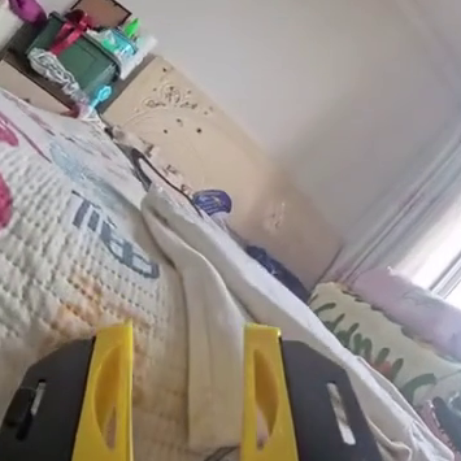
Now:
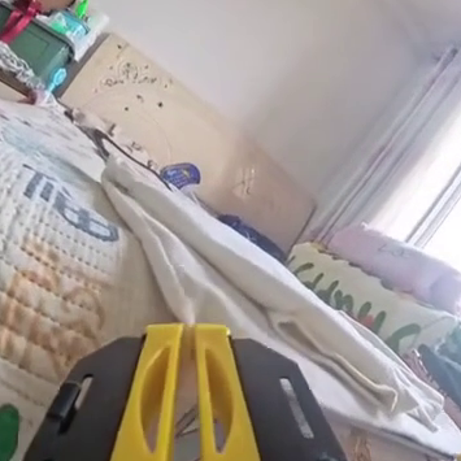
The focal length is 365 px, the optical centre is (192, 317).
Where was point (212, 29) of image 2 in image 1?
[256, 61]
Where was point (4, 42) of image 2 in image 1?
[53, 53]
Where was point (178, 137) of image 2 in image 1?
[213, 163]
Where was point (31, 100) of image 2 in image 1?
[74, 113]
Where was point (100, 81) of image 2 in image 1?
[143, 101]
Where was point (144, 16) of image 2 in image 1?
[192, 41]
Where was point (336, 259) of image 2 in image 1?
[359, 301]
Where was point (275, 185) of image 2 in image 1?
[305, 221]
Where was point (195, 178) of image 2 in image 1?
[226, 206]
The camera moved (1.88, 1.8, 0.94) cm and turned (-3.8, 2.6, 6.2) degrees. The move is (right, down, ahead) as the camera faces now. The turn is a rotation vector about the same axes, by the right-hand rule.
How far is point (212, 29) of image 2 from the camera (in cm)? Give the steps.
Match in image 1: (256, 61)
Lens distortion: too large to triangulate
Estimated depth: about 260.3 cm
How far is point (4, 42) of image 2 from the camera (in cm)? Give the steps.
Match in image 1: (53, 53)
Lens distortion: too large to triangulate
Estimated depth: about 190.1 cm
